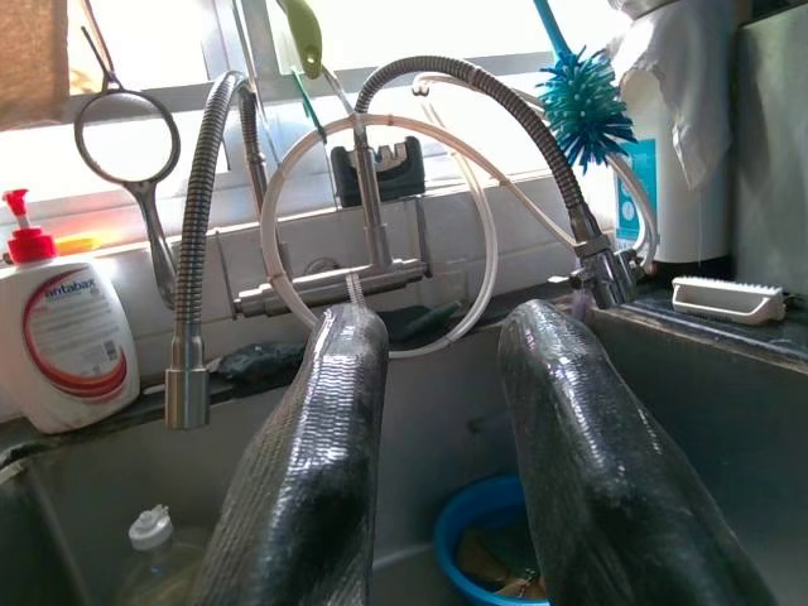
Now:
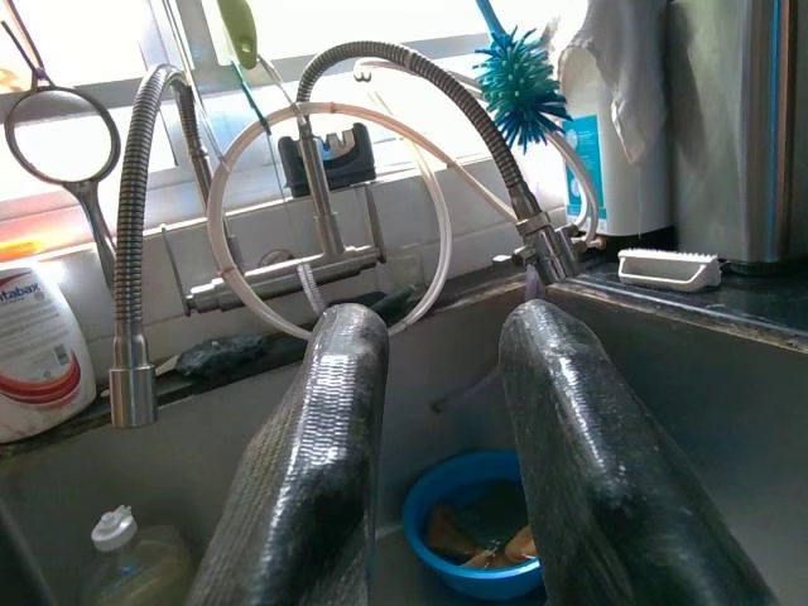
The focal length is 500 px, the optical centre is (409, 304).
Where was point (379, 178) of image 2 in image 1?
[429, 192]
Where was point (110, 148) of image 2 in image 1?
[170, 150]
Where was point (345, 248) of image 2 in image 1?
[392, 260]
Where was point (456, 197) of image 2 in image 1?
[504, 215]
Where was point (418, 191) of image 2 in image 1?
[466, 206]
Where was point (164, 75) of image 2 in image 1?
[234, 81]
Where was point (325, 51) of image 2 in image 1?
[387, 64]
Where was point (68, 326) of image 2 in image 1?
[119, 322]
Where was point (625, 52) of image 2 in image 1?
[691, 76]
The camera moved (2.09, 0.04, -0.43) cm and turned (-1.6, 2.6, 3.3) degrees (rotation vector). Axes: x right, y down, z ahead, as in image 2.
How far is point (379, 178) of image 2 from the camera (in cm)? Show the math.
Match in image 1: (429, 192)
Lens distortion: small
Without the rotation = (429, 192) rotated by (1.6, -2.6, -3.3) degrees = (399, 177)
Shift in x = 399 - 379 = 20 px
Pixels from centre = 399 - 409 = -10 px
Depth = (focal length * move right - pixels from centre * move ahead) / shift = (500 * 2.09 - (-10) * (-0.43)) / 20 = (1045 - 4.3) / 20 = 1040.7 / 20 = 52.0 cm
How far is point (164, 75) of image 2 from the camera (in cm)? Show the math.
Match in image 1: (234, 81)
Lens distortion: small
Without the rotation = (234, 81) rotated by (1.6, -2.6, -3.3) degrees = (192, 71)
Shift in x = 192 - 164 = 28 px
Pixels from centre = 192 - 409 = -217 px
Depth = (focal length * move right - pixels from centre * move ahead) / shift = (500 * 2.09 - (-217) * (-0.43)) / 28 = (1045 - 93.31) / 28 = 951.69 / 28 = 34.0 cm
